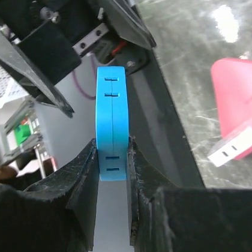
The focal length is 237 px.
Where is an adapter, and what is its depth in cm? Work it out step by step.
Pixel: (110, 109)
Endpoints: (95, 123), (128, 123)
Apparent size = 128 - 95 = 33 px
Physical size ≈ 1.6 cm
Distance = focal length * physical size / apparent size = 237 * 1.6 / 33 = 11.5 cm
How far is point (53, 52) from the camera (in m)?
0.219
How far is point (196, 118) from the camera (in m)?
0.385
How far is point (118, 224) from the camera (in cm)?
3.1
